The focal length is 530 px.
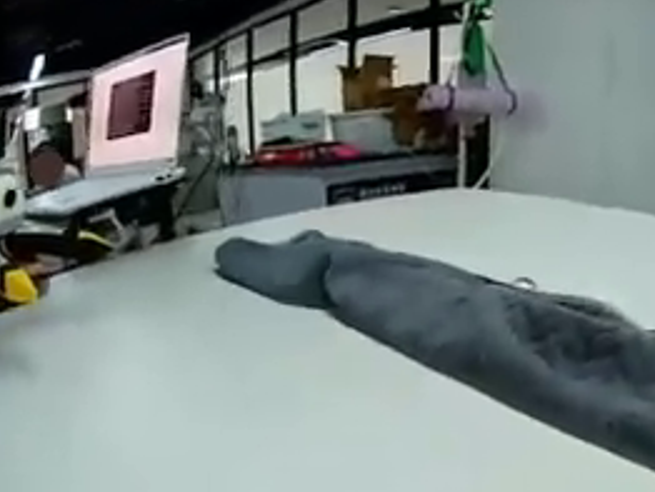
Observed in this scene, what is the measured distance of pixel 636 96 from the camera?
92.10 inches

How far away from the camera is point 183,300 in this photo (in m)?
0.604

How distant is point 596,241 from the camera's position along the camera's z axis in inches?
29.34

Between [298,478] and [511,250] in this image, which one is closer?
[298,478]

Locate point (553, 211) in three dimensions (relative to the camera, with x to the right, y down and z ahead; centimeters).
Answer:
(46.1, -8.4, 101.8)

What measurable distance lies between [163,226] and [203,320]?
0.602m

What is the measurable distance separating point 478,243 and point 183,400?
51.6 centimetres

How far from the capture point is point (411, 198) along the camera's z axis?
1.247 meters

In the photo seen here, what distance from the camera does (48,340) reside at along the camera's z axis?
1.741 ft

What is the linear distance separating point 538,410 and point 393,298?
0.609ft

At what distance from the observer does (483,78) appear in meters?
2.528

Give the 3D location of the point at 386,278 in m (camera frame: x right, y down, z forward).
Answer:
(0.055, 0.031, 0.493)

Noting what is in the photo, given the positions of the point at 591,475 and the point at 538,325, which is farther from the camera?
the point at 538,325

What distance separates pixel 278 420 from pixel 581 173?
273.0cm

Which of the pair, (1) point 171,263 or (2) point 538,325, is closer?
(2) point 538,325

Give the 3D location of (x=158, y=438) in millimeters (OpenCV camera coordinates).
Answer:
(-116, 119, 319)

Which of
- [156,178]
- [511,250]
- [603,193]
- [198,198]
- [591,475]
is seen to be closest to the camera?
[591,475]

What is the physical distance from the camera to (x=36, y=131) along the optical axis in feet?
21.638

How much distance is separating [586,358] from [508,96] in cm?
244.9

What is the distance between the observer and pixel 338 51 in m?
5.063

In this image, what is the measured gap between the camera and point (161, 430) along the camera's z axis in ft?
1.075

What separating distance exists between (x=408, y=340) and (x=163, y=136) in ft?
2.257

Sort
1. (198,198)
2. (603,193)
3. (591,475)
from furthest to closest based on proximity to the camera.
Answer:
(198,198), (603,193), (591,475)
